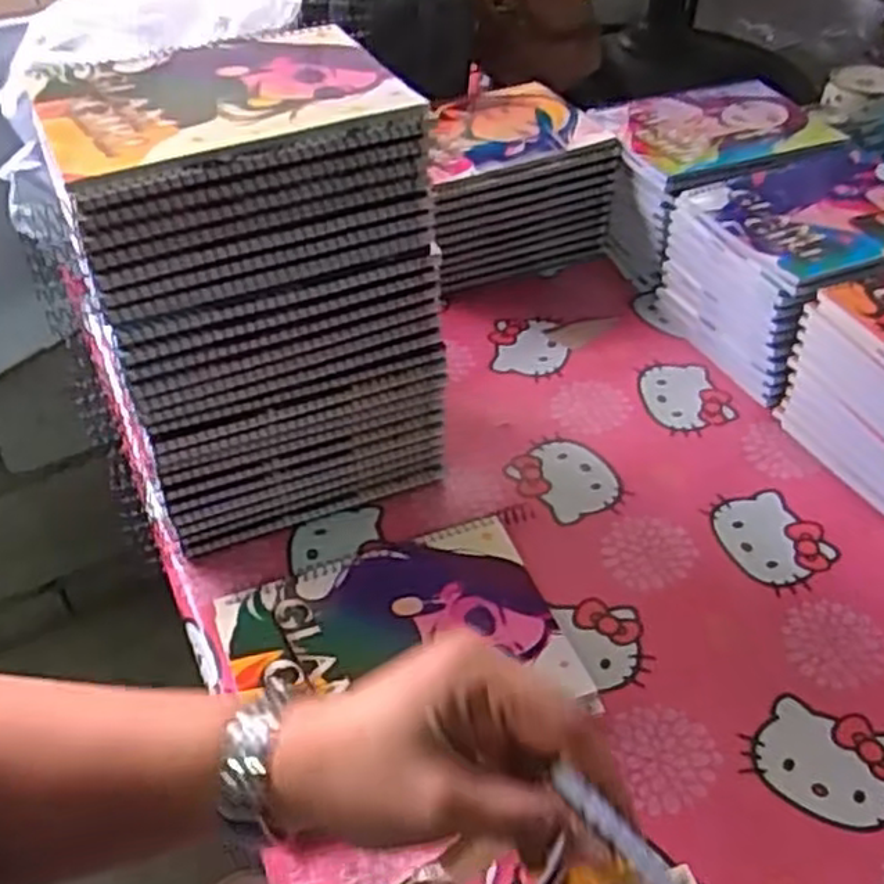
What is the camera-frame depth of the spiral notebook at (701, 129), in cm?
84.7
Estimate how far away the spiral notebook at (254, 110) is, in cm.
50.7
